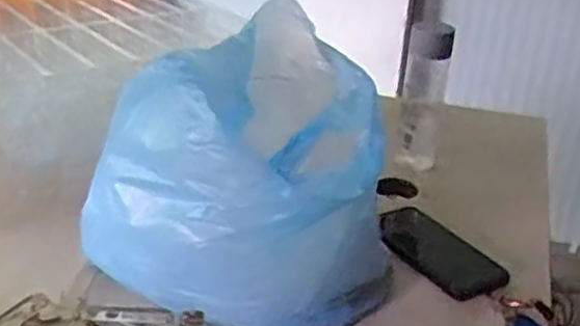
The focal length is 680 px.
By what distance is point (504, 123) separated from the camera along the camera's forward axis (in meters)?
1.019

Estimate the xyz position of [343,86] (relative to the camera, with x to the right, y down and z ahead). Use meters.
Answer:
(0.051, -0.072, 0.654)

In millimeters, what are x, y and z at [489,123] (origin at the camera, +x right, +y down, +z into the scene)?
(283, -57, 994)

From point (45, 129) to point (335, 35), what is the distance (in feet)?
4.140

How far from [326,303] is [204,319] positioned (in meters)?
0.114

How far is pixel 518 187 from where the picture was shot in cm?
108.7

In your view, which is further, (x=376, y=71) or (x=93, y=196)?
(x=376, y=71)

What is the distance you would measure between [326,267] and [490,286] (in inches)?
9.67

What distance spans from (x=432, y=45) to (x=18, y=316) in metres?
0.550

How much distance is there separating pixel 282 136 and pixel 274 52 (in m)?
0.098

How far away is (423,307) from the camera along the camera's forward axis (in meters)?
0.677

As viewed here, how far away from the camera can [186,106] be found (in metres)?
0.516

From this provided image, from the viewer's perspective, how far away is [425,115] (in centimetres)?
91.2

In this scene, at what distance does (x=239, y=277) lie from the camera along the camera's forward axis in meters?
0.572

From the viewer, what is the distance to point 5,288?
753 mm

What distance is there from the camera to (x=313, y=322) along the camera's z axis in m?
0.631

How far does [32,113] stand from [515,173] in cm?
71.6

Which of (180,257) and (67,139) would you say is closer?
(180,257)

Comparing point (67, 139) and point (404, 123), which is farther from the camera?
point (404, 123)

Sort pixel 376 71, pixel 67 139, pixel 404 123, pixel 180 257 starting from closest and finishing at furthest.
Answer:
pixel 180 257, pixel 67 139, pixel 404 123, pixel 376 71

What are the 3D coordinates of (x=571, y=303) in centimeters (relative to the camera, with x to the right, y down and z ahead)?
(71.0, 35.7, 176.2)

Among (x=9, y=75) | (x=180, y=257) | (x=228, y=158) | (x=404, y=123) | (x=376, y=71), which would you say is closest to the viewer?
(x=228, y=158)

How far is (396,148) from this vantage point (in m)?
0.913
